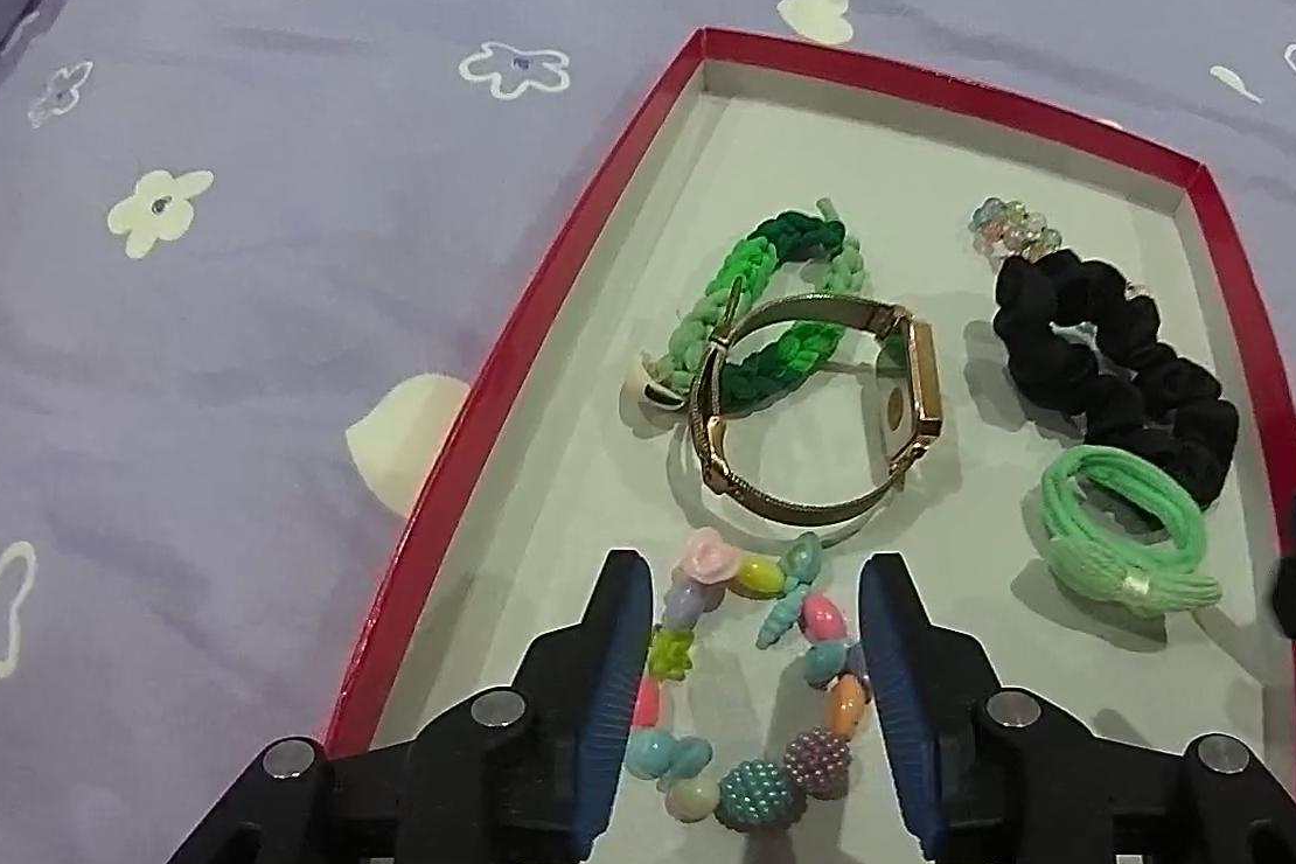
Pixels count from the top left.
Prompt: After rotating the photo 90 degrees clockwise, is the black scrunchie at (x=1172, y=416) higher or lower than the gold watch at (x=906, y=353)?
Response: lower

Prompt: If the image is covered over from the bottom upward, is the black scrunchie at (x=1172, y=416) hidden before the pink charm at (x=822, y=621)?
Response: no

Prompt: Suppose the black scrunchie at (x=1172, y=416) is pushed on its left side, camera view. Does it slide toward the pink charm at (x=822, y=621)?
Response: no

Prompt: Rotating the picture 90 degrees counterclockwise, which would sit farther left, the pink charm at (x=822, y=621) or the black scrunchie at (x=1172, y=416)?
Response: the black scrunchie

